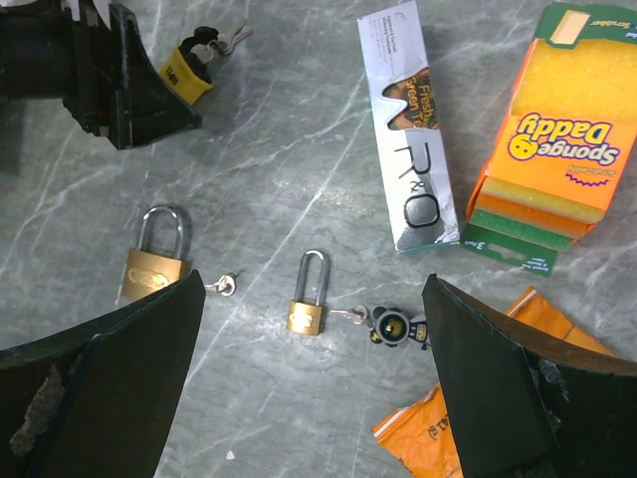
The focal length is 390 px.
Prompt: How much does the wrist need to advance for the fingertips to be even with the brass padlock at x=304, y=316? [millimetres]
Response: The remaining forward travel before the fingers are even with the brass padlock at x=304, y=316 is 83mm.

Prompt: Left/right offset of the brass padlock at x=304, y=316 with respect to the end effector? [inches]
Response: Measured sideways from the fingers, the position of the brass padlock at x=304, y=316 is 0.6in to the left.

